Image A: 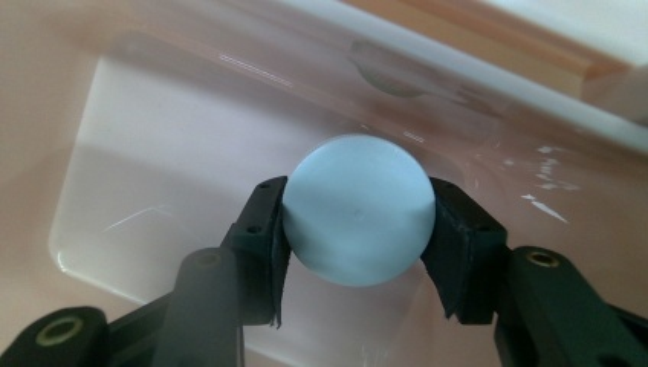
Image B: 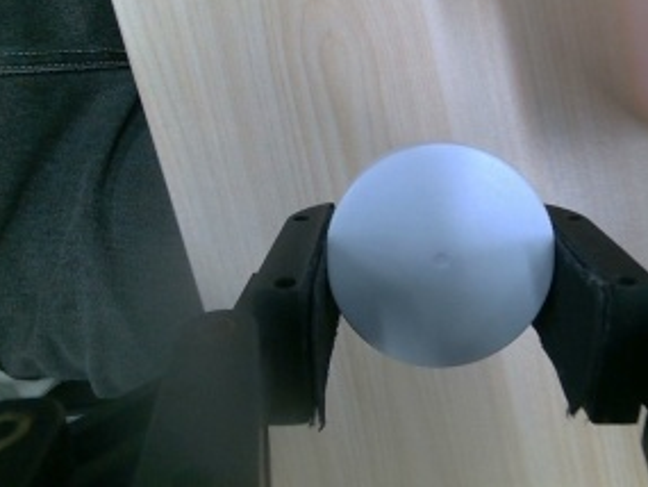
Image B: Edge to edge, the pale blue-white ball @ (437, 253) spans 4.0cm.
